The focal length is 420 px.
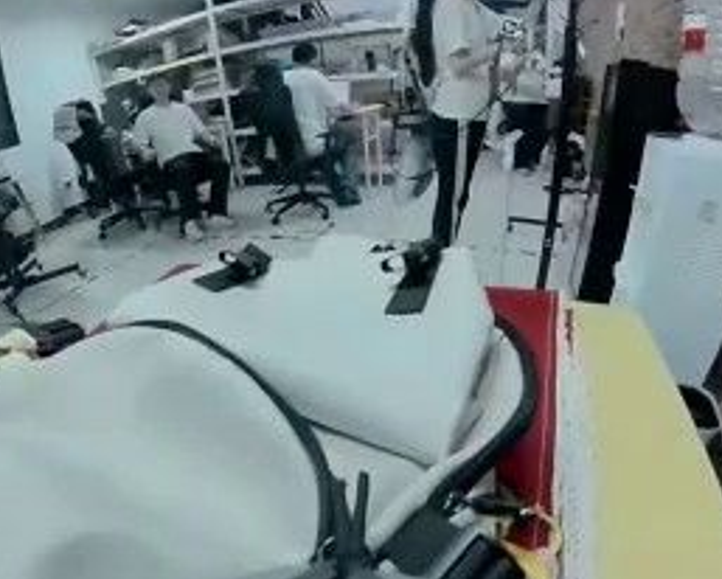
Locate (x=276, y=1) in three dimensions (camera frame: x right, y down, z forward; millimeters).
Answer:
(-760, -2731, 3675)

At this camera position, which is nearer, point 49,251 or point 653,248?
point 653,248

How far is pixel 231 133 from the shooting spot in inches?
170.37

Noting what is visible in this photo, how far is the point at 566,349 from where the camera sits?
0.354m

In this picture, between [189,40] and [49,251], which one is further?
[189,40]

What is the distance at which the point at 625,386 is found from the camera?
1.014 ft

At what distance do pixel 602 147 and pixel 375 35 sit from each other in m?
2.747

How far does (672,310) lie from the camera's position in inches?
38.02

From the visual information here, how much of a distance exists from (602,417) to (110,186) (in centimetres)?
405.2

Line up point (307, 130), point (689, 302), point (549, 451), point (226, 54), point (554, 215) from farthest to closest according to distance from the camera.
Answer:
1. point (226, 54)
2. point (307, 130)
3. point (554, 215)
4. point (689, 302)
5. point (549, 451)

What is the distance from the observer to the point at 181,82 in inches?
166.53

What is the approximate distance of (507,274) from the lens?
7.159 feet

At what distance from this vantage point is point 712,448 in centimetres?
93.1

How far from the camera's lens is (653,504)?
20.7cm

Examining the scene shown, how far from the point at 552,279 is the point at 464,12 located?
1.335 metres

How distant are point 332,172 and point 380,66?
1139 mm

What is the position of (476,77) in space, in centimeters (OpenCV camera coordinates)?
(47.5, -89.4, 170.1)
